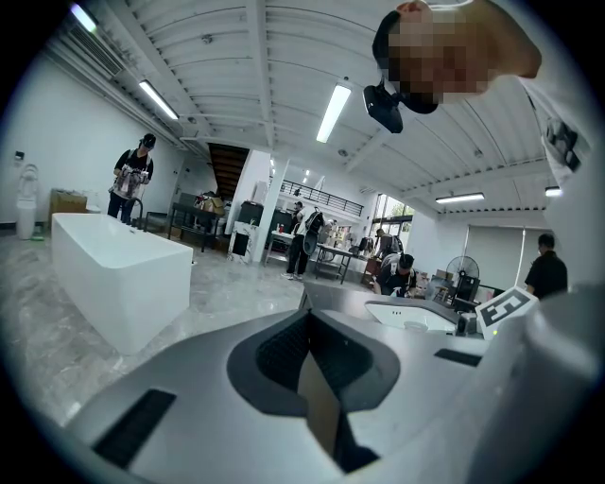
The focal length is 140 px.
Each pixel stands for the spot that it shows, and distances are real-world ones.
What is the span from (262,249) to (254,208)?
99.6 cm

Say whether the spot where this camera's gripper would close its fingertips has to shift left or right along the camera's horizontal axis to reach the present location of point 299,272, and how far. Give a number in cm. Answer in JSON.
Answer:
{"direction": "left", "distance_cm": 12.5}

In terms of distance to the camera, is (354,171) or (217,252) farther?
(354,171)

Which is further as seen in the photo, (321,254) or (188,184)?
(188,184)

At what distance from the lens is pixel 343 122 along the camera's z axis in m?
1.90

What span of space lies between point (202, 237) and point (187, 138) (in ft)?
8.76

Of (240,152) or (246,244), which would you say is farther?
(240,152)

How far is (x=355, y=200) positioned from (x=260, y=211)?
12.386 ft

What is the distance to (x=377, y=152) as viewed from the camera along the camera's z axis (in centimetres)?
237.0

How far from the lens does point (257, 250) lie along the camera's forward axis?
3.10 metres

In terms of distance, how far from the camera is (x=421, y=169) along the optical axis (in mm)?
2288

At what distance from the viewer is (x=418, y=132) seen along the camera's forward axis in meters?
1.49

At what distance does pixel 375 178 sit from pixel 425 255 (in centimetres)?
332.3

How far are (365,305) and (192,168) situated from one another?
582.8 cm

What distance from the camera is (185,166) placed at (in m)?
3.59

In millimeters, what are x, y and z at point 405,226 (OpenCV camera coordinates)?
(4063, -573, 5106)

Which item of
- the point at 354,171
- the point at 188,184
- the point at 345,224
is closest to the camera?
the point at 354,171

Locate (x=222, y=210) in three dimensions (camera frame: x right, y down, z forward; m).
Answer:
(-2.028, -0.743, 3.190)

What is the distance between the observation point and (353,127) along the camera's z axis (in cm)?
194.1

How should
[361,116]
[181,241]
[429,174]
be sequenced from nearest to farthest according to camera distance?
1. [361,116]
2. [429,174]
3. [181,241]

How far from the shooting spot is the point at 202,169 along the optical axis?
3906 mm

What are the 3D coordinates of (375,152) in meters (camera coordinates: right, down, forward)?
(1.398, -1.742, 2.398)

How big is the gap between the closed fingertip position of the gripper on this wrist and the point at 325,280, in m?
3.16

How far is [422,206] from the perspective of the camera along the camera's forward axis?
11.925 feet

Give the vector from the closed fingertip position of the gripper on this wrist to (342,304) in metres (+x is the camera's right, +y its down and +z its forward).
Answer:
(0.109, 0.148, 0.306)

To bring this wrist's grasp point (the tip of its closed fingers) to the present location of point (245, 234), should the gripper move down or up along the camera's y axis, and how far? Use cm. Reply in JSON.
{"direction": "up", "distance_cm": 16.1}

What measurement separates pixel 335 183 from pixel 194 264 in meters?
5.11
